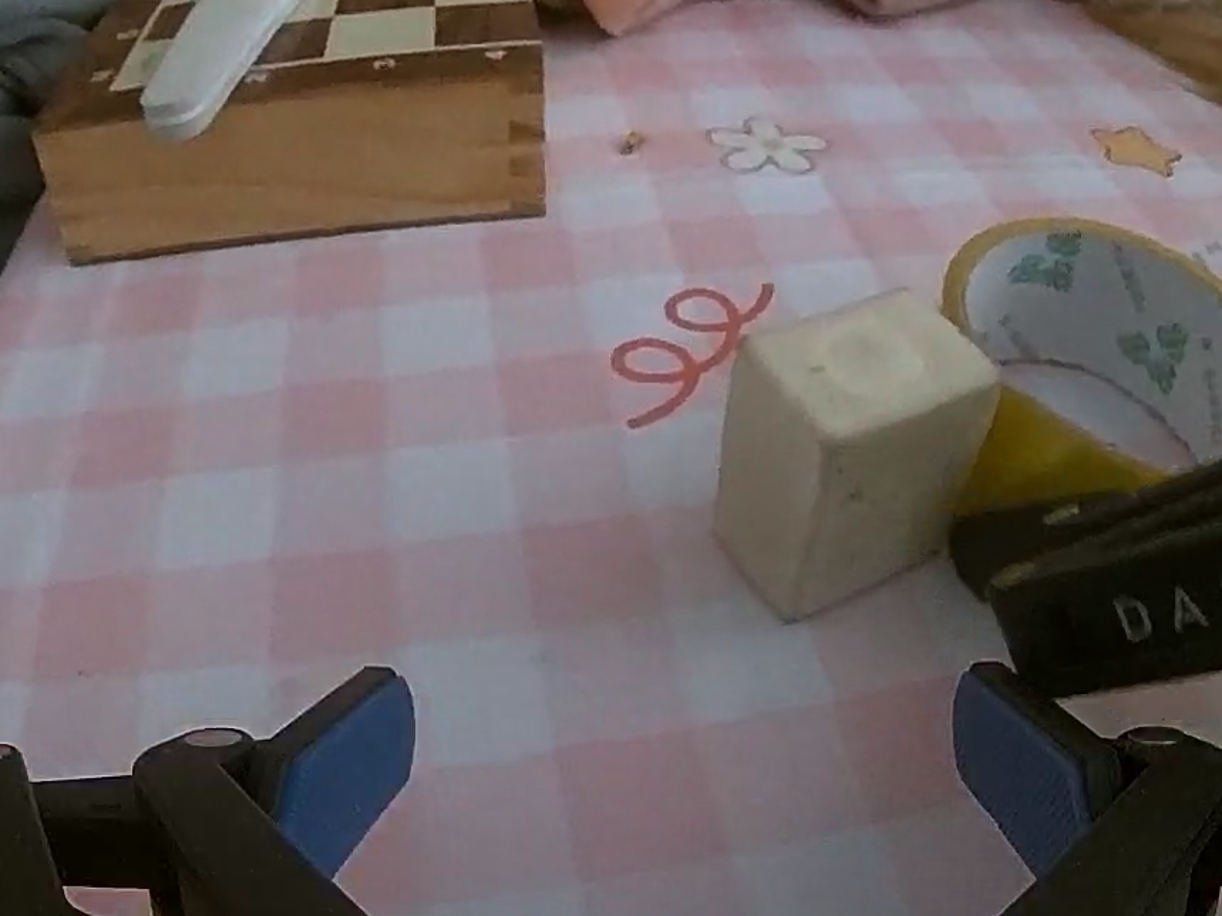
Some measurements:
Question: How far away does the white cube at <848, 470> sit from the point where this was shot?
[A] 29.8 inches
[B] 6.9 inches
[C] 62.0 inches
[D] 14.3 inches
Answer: B

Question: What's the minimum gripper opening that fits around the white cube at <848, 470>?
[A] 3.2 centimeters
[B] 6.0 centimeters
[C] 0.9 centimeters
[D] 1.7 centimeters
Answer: B

